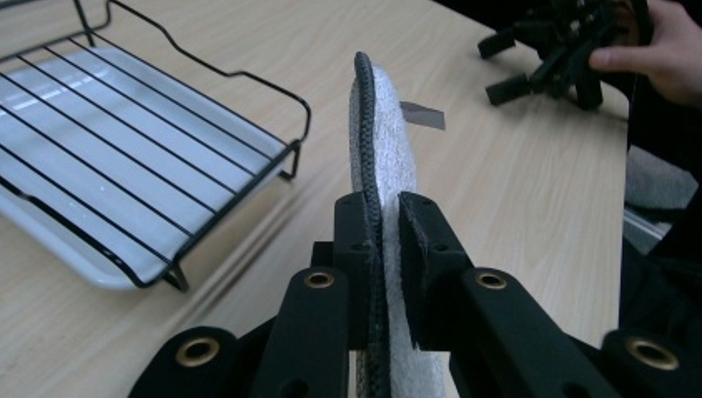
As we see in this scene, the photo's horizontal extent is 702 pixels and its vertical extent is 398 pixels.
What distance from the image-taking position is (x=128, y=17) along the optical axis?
0.353 m

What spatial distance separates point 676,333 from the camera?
33.9 cm

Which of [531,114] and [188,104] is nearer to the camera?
[188,104]

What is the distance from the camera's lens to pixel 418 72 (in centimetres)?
40.2

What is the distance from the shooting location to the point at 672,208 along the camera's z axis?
1305mm

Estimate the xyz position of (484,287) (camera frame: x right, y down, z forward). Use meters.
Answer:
(0.025, 0.017, 0.068)

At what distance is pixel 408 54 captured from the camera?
0.423 meters

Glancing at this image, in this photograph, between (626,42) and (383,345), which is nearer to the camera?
(383,345)

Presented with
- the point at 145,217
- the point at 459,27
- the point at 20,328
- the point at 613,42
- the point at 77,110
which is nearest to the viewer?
the point at 20,328

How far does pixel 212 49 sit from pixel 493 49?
325 mm

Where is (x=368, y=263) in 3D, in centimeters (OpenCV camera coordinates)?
(0.4, 1.4, 7.9)

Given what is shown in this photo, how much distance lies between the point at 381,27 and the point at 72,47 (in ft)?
1.058

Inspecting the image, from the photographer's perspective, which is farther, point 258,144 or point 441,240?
point 258,144

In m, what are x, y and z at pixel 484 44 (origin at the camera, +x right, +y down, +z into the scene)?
(0.164, -0.189, 0.439)

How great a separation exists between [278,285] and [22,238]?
14.7 centimetres

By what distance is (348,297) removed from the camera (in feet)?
0.220

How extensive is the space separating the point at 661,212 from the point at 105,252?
1.688m

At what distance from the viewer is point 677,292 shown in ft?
1.205

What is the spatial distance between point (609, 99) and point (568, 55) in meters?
0.165

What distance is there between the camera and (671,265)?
0.390 meters

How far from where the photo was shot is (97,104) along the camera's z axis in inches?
10.58

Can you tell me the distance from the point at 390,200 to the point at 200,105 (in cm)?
22.6

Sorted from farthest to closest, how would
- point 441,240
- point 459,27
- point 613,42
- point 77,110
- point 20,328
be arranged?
point 459,27, point 613,42, point 77,110, point 20,328, point 441,240
